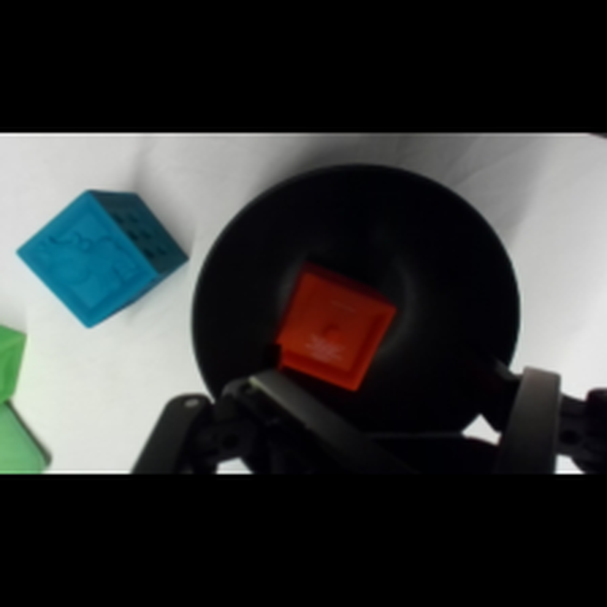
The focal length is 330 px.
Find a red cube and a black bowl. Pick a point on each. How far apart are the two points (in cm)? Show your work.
Red cube: pixel (334, 329), depth ≈ 19.4 cm
Black bowl: pixel (426, 237), depth ≈ 20.3 cm
Difference across the image ≈ 8.1 cm
Depth difference = 20.3 − 19.4 = 0.9 cm
Straight-line distance = √(difference across the image² + depth difference²) = √(8.1² + 0.9²) = 8.1 cm
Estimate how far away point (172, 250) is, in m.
0.213
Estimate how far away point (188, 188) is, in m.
0.217
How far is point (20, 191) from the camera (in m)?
0.218
